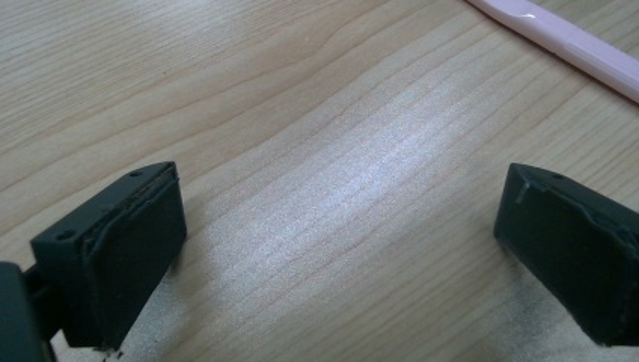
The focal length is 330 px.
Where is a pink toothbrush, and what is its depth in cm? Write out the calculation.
Position in the image: (583, 50)
Opposite edges: (552, 52), (569, 22)
Span in pixels = √((569 − 552)² + (52 − 22)²) = 34 px
Real span ≈ 1.3 cm
Distance from the camera = focal length × real span ÷ span in pixels = 330 × 1.3 ÷ 34 = 12.6 cm
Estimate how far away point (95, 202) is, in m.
0.065
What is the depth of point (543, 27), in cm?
12.8
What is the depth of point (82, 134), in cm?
10.9
